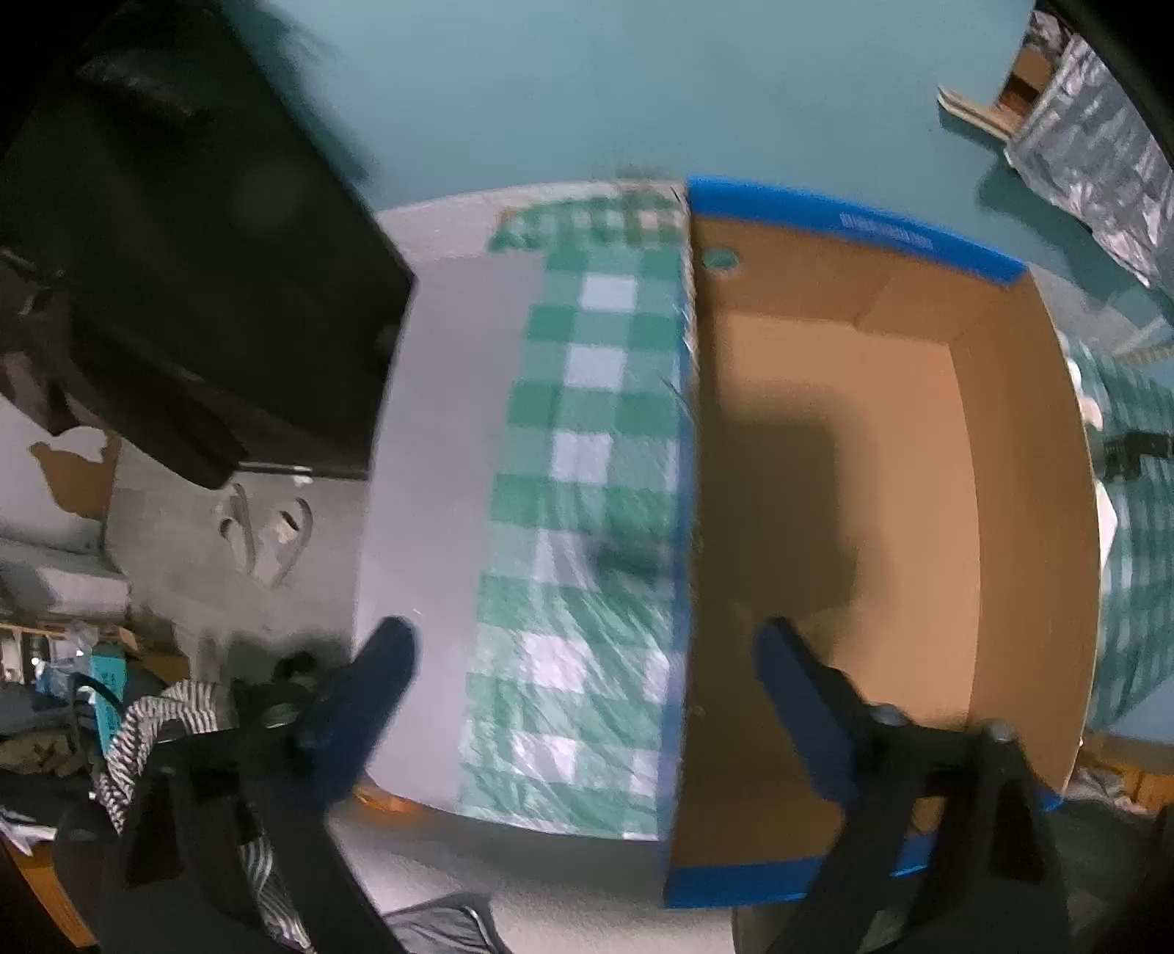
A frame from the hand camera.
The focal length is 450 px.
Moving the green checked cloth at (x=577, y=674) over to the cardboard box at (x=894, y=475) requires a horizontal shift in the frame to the right.
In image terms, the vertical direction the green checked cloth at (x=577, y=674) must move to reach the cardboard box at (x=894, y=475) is up.
